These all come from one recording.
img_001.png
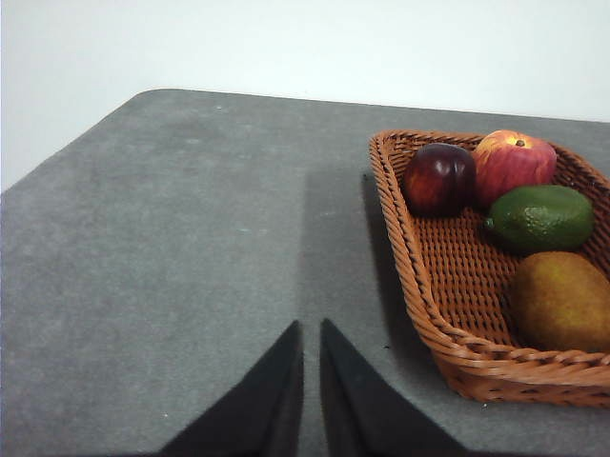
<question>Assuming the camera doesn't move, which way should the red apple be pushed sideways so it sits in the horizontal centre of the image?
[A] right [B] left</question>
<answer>[B]</answer>
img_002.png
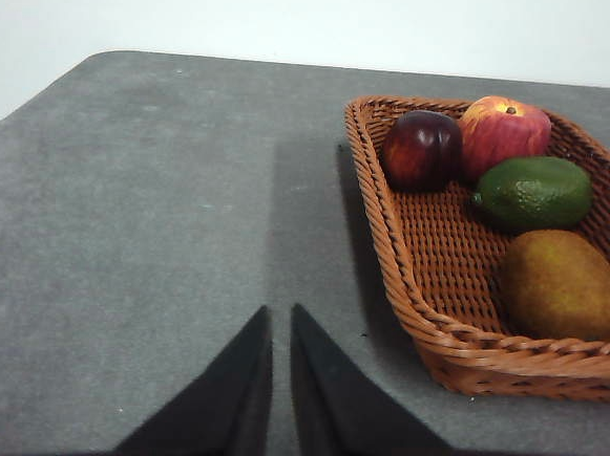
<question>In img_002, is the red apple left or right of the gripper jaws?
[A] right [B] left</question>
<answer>[A]</answer>
